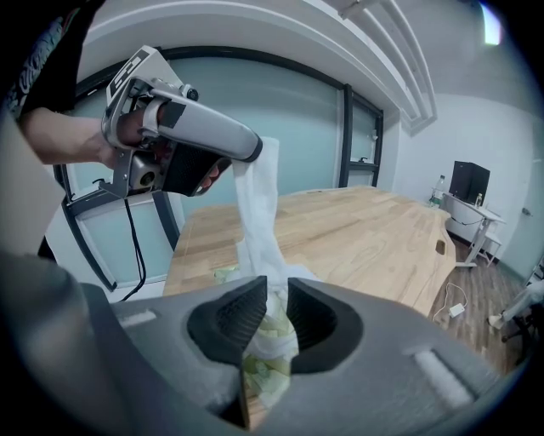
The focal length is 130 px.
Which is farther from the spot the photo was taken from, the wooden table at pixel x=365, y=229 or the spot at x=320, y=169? the spot at x=320, y=169
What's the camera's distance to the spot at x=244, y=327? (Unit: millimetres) approx. 74 mm
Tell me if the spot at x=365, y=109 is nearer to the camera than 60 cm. no
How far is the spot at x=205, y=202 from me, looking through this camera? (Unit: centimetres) approx. 89.6 cm
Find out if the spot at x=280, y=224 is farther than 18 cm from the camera yes
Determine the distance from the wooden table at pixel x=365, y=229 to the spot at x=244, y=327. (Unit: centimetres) approx. 42.6 cm
